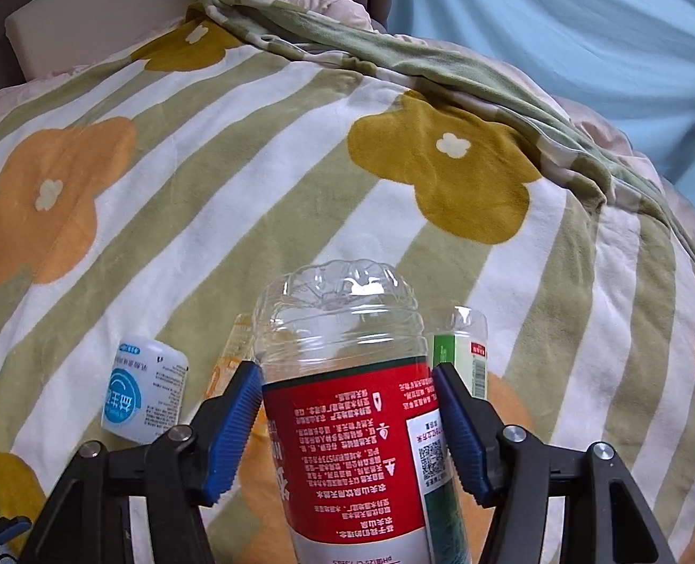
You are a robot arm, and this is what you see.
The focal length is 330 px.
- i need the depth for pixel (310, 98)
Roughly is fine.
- 41 cm
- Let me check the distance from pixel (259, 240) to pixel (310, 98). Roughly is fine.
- 25 cm
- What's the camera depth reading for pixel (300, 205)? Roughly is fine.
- 33 cm
